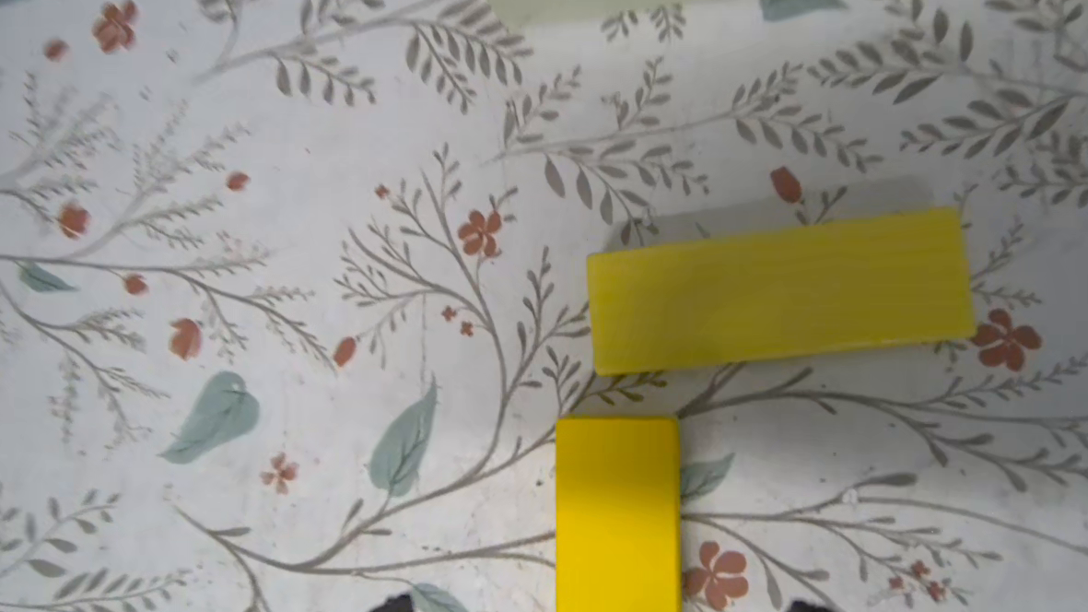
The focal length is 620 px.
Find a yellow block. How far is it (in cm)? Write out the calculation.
Position in the image: (618, 456)
Edge pixels: (557, 559), (680, 558)
Span in pixels = √((680 - 557)² + (559 - 558)²) = 123 px
Physical span ≈ 3.0 cm
Distance = focal length × physical span / span in pixels = 620 × 3.0 / 123 = 15.1 cm
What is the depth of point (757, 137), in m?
0.168
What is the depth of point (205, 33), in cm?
19.7
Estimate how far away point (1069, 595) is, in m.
0.146
